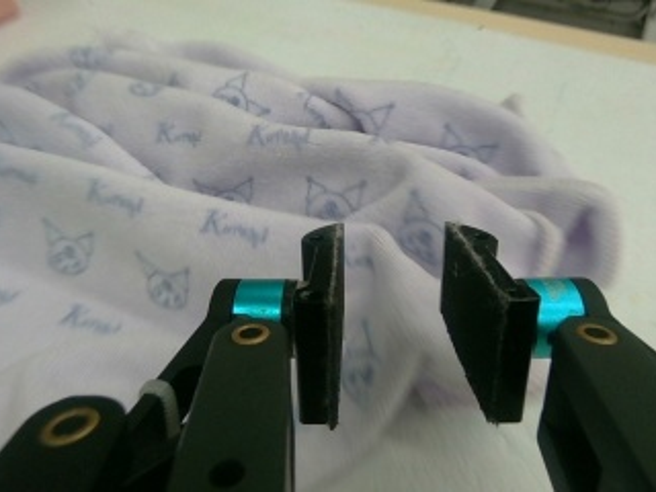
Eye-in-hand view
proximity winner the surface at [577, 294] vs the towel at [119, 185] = the surface at [577, 294]
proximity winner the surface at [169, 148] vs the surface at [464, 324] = the surface at [464, 324]
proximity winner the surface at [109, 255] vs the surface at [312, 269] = the surface at [312, 269]
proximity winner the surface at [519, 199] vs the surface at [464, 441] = the surface at [464, 441]
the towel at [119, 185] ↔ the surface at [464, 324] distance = 153 millimeters
